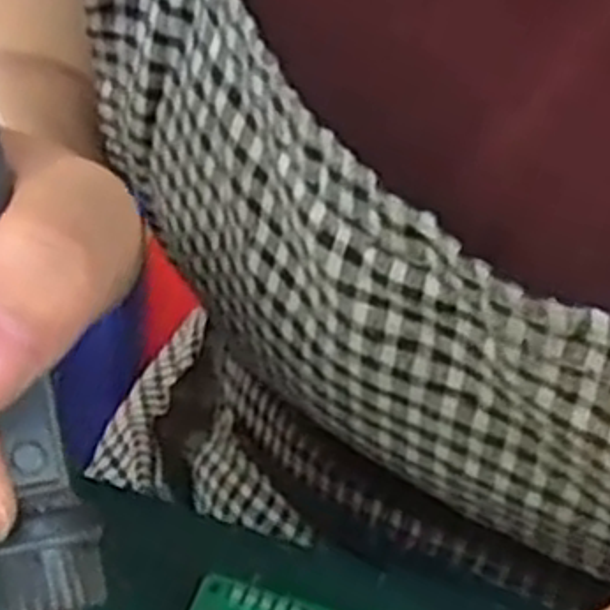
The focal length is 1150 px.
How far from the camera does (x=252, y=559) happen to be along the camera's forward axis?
24.6cm

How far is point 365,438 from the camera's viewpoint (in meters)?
0.224

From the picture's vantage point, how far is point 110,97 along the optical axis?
259 mm

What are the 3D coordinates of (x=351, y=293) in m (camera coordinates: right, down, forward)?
(0.008, -0.002, 0.194)

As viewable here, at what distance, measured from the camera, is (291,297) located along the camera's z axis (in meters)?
0.212

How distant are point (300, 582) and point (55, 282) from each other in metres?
0.106

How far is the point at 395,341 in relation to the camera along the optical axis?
19.6cm

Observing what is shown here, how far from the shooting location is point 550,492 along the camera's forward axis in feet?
0.655

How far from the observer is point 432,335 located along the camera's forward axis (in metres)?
0.191

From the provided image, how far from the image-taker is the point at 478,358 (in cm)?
18.7

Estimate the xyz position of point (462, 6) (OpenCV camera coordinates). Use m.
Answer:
(0.025, -0.049, 0.197)

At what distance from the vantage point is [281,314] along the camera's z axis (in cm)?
21.6

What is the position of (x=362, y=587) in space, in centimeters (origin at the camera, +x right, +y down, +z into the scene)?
(1.2, 6.0, 24.3)

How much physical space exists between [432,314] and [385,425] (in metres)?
0.036

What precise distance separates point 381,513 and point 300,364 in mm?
87

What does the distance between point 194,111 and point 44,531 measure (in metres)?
0.094
